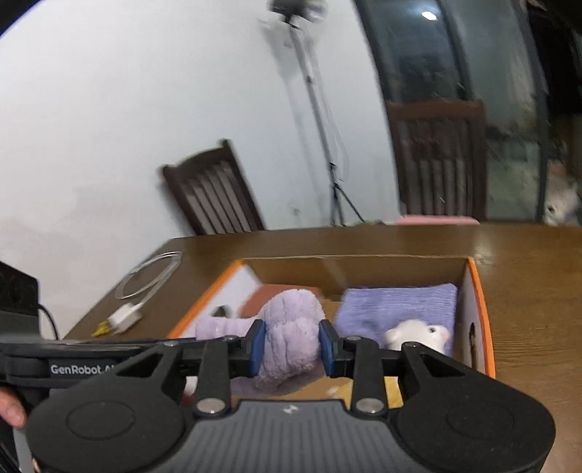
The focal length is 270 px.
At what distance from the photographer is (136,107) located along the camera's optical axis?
2.180 ft

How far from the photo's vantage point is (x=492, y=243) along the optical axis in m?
0.375

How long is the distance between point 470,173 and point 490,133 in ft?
2.784

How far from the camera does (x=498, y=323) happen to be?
9.92 inches

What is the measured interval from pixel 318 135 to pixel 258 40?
77.9 centimetres

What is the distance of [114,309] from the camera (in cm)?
53.9

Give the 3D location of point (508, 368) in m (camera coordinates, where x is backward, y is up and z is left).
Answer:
(-0.201, -0.113, -0.230)

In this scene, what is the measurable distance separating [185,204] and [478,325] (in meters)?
0.831

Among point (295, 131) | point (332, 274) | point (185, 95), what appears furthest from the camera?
point (295, 131)

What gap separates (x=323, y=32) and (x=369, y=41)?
294mm

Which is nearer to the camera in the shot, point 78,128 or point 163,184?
point 78,128

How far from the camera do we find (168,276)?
59.7cm

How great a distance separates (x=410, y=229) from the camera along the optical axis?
48.4 cm

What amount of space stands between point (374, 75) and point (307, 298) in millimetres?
1735

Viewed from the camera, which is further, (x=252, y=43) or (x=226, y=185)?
(x=252, y=43)

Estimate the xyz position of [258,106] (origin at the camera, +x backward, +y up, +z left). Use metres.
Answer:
(-1.285, 0.849, 0.181)

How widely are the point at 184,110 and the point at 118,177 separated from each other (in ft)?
1.301

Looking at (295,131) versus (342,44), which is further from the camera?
(295,131)

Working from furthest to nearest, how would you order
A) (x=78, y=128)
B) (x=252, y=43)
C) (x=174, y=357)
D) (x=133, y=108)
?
(x=252, y=43), (x=133, y=108), (x=78, y=128), (x=174, y=357)

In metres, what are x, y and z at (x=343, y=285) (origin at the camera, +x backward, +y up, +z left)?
(-0.359, -0.030, -0.070)

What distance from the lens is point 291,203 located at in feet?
5.365

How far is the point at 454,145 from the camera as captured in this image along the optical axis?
895 millimetres

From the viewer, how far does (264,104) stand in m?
1.345
